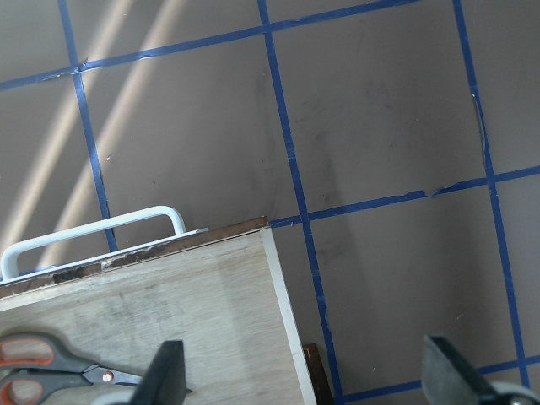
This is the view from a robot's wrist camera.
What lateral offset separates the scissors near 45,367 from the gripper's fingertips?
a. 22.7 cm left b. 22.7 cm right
a.
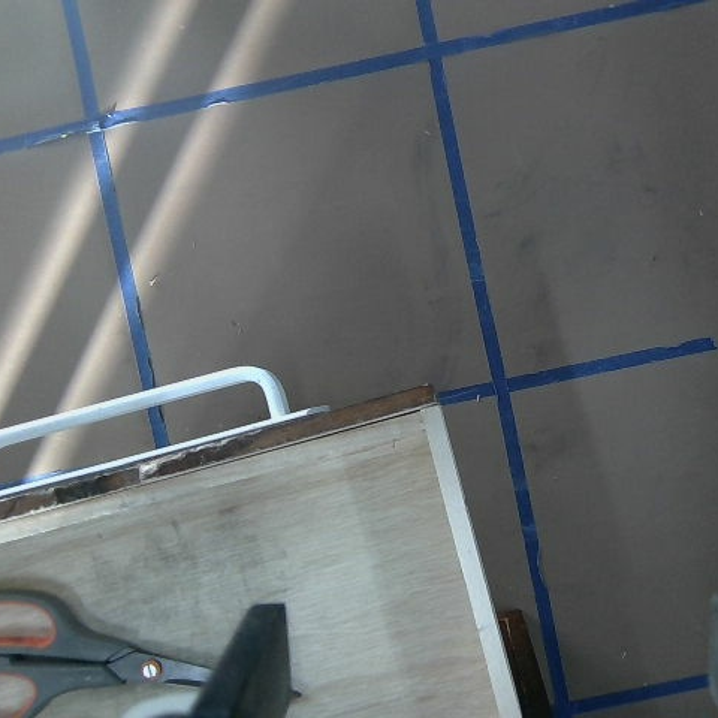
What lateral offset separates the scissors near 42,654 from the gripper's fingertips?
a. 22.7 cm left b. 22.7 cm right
a.
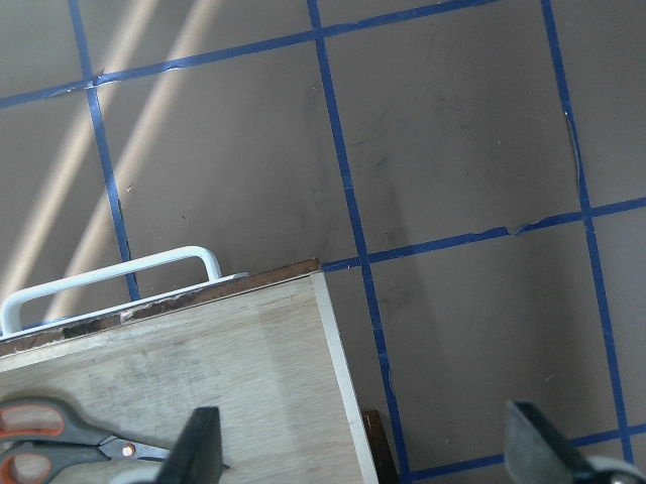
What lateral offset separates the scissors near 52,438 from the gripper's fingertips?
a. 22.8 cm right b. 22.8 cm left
b.
